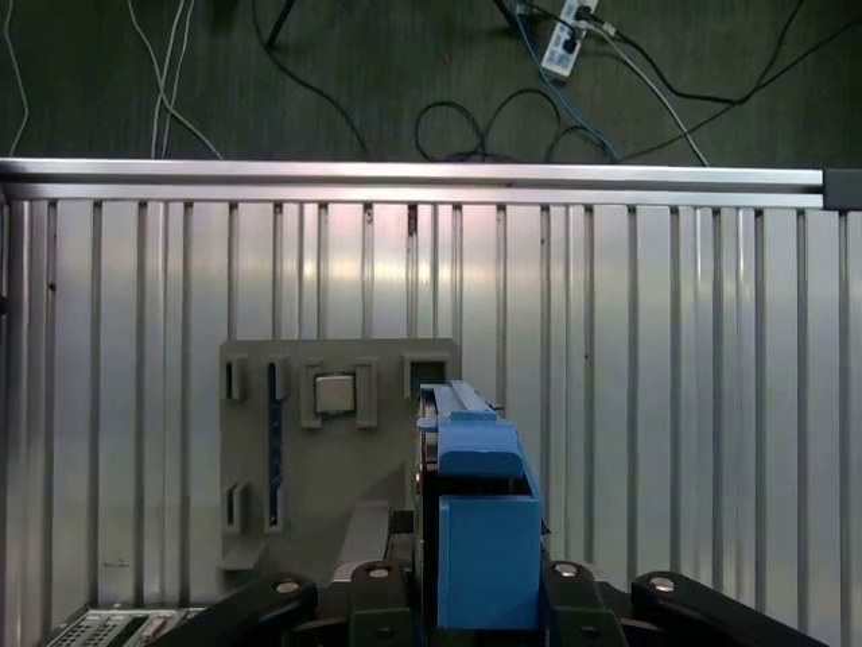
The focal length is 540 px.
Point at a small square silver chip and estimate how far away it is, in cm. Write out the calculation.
Position in the image: (337, 392)
Endpoints: (315, 394), (354, 394)
Size in the image = 354 − 315 = 39 px
Actual size ≈ 3.3 cm
Depth = focal length × actual size / size in the image = 540 × 3.3 / 39 = 45.7 cm
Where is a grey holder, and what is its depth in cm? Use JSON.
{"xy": [337, 458], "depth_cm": 46.5}
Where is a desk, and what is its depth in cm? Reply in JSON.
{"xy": [674, 405], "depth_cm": 48.4}
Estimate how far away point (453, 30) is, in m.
1.328
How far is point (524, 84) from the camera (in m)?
1.335
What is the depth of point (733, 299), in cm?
48.7
